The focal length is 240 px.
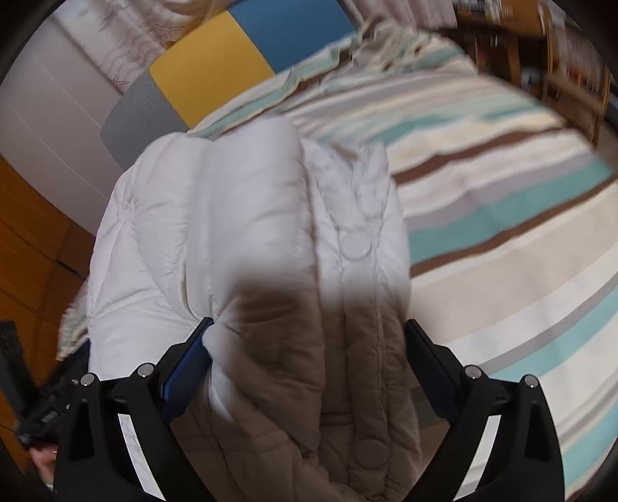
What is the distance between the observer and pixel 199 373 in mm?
85

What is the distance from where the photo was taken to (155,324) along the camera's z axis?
0.12 metres

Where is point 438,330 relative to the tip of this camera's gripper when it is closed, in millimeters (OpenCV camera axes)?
(80, 9, 0)

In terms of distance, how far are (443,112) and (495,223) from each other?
16.0cm

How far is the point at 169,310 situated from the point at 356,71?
0.75 metres

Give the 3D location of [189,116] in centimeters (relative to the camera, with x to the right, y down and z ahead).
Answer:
(-45.1, -53.9, 70.0)

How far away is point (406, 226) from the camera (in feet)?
0.57

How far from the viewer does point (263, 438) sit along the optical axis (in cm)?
7.1

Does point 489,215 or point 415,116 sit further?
point 415,116

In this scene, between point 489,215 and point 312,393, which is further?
point 489,215

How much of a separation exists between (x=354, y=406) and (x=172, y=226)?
148mm

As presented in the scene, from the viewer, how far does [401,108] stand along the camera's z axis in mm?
236

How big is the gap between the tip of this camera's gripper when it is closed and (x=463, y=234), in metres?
0.13

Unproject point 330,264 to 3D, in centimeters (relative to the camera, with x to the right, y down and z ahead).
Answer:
(1.0, 0.3, 11.2)

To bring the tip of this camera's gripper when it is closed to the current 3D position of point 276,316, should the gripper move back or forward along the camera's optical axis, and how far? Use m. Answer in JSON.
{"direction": "back", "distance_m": 0.038}

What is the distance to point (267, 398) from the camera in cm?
7.7

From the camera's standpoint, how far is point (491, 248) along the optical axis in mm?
134

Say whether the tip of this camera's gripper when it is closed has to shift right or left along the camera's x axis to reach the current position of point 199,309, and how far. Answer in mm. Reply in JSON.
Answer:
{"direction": "left", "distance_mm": 60}

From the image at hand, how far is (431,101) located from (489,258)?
0.22 meters

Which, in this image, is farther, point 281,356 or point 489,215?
point 489,215

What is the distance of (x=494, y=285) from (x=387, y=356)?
0.10 metres

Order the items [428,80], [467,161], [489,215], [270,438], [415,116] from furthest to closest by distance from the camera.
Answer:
1. [428,80]
2. [415,116]
3. [467,161]
4. [489,215]
5. [270,438]

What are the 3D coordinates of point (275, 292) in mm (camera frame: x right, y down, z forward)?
(-13, 13, 93)

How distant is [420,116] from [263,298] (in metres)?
0.26

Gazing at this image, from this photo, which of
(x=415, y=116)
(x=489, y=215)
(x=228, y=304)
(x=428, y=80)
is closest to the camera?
(x=228, y=304)

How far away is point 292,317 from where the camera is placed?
91mm

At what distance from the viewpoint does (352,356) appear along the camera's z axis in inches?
3.76
